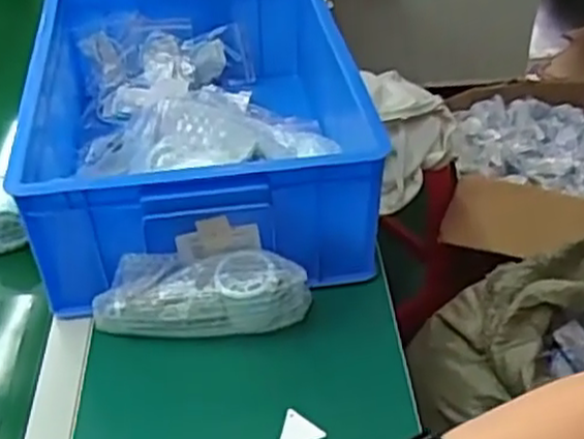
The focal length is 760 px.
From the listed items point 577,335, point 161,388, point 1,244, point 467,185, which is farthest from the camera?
point 467,185

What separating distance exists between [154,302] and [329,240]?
0.180 m

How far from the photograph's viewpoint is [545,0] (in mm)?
2427

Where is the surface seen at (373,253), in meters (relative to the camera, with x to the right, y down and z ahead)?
(0.082, 0.034, 0.768)

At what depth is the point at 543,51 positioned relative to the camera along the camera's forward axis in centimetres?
249.5

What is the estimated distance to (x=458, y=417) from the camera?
105.3 centimetres

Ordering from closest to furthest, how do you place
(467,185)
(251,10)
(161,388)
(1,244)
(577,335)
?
(161,388) → (1,244) → (251,10) → (577,335) → (467,185)

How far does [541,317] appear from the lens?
1.061 metres

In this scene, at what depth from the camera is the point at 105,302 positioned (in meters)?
0.717

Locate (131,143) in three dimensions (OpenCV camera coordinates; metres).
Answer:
(-0.184, -0.087, 0.876)

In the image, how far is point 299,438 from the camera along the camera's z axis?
643 mm

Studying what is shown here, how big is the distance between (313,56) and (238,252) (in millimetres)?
356

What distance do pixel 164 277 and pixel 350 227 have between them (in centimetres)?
18.6

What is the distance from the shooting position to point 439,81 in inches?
85.76

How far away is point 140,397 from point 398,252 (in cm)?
109.6

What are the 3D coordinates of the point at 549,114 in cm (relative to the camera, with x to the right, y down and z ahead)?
(55.8, -22.7, 166.9)

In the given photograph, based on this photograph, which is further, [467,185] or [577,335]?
[467,185]

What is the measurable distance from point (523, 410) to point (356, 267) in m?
0.368

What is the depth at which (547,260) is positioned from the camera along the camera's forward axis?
3.836 feet

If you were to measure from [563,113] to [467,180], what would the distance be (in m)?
0.392

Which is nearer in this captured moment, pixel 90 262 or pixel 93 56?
pixel 90 262

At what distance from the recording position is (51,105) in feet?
3.237

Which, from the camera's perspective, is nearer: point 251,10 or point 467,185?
point 251,10
